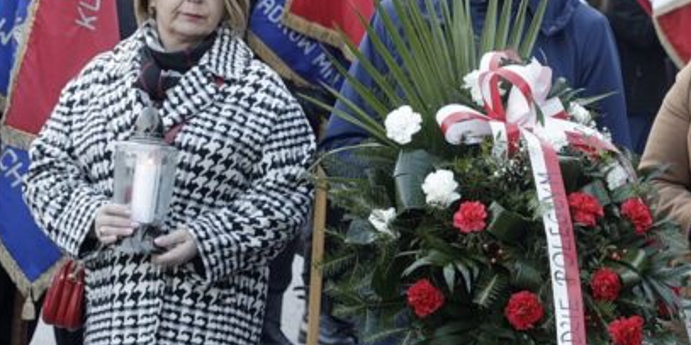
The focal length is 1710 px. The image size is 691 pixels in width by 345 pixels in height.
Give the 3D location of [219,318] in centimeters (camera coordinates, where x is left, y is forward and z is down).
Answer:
(32, 435, 37)

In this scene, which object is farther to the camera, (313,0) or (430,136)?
(313,0)

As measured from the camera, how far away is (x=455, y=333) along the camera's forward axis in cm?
378

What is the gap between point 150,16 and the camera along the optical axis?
179 inches

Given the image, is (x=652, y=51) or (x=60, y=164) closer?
(x=60, y=164)

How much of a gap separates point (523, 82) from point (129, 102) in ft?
3.57

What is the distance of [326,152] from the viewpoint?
426 cm

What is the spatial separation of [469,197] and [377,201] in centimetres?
23

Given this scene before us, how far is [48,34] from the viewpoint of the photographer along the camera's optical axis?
5.61 m

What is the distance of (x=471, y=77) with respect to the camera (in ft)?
12.7

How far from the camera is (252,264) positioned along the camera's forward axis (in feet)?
14.3

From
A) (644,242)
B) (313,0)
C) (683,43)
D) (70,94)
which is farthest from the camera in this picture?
(683,43)

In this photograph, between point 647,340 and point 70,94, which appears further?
point 70,94

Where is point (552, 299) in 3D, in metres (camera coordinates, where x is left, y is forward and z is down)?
(-0.45, 3.69, 0.28)

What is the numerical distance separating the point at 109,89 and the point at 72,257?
440 millimetres

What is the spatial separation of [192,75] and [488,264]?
3.42ft

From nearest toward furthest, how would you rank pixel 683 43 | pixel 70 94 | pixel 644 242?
pixel 644 242, pixel 70 94, pixel 683 43

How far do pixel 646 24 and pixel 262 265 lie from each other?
20.0 feet

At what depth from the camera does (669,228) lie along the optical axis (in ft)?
12.9

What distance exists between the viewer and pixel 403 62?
4.02 metres

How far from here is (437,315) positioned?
12.4 feet

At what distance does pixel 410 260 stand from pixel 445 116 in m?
0.33

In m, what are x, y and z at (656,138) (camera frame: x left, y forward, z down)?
(-0.86, 4.71, -0.09)
